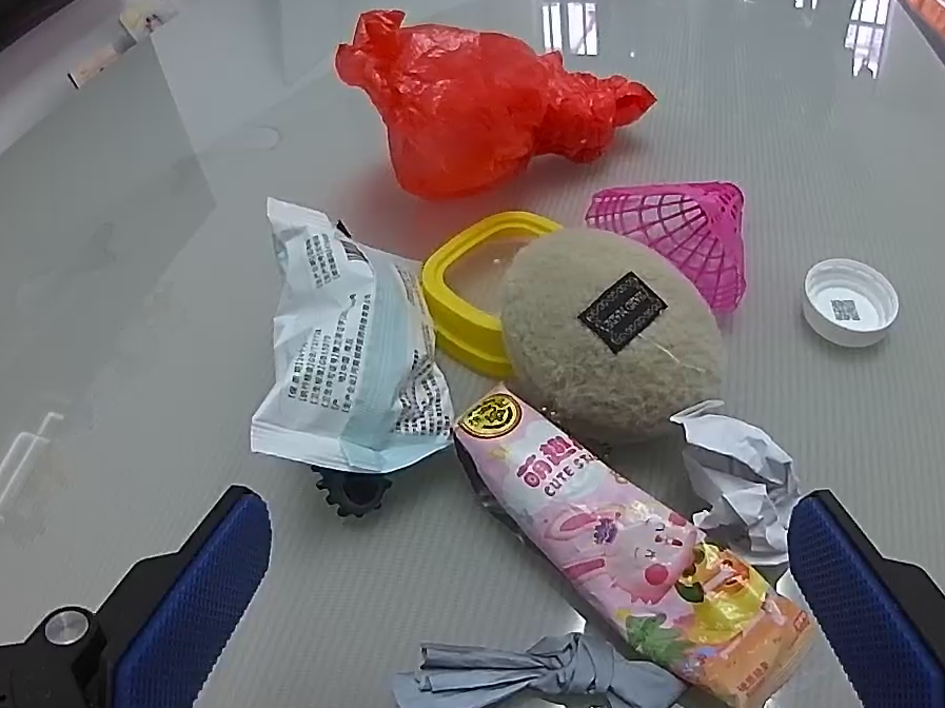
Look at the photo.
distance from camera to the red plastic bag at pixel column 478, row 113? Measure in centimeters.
around 23.7 centimeters
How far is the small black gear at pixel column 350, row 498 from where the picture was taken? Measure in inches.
around 7.5 inches
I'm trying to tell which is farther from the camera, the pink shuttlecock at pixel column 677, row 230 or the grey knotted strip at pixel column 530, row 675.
the pink shuttlecock
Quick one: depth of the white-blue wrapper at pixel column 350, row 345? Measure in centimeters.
around 19.0 centimeters
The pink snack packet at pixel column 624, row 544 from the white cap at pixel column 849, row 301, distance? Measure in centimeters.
around 14.7 centimeters
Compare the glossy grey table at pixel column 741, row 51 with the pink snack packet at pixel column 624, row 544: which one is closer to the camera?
the pink snack packet
